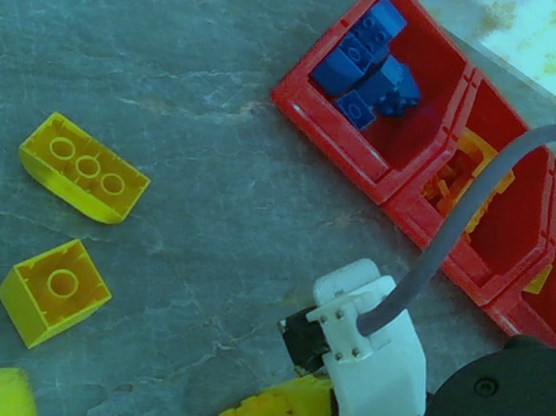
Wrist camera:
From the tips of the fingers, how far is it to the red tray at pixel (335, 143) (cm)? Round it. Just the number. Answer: 32
